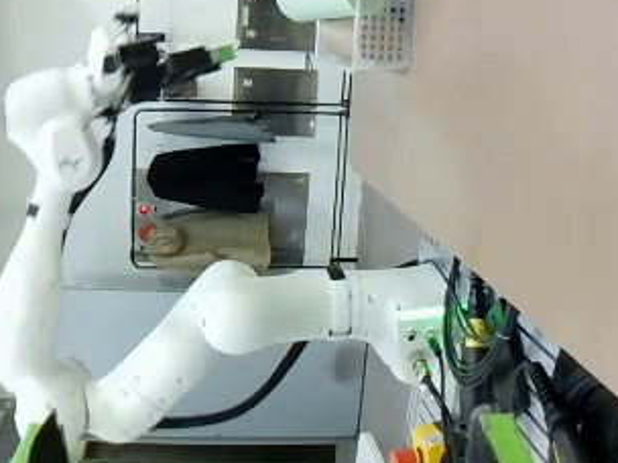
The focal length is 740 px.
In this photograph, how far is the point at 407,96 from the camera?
921 mm

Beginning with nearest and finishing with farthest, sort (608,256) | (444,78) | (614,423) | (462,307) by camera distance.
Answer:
(608,256) → (614,423) → (444,78) → (462,307)

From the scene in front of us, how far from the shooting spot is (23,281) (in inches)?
39.36

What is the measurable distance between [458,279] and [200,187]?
10.430ft

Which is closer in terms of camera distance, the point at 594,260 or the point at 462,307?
the point at 594,260

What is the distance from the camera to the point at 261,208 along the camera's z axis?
430.4 cm

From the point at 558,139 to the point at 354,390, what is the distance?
3858mm

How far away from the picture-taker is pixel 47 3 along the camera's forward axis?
154.34 inches

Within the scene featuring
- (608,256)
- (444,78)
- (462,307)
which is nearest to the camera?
(608,256)

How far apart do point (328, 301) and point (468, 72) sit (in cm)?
46.2

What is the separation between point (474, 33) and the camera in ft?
2.268

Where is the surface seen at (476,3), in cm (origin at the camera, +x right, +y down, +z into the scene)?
(16.5, -22.1, 68.5)

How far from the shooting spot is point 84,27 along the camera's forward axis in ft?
13.046

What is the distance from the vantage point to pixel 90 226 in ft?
13.818

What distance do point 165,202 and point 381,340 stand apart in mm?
3238

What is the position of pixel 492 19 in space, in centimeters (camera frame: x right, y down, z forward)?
(17.0, -19.2, 64.4)

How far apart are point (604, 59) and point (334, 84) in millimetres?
3841

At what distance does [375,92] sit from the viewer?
1070mm

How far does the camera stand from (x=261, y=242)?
13.706 ft

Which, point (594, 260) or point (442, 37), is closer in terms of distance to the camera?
point (594, 260)

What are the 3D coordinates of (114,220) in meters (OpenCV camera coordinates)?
(-1.130, -0.062, 4.218)

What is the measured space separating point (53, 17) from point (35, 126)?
3346 millimetres

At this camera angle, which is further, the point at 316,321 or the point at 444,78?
the point at 316,321
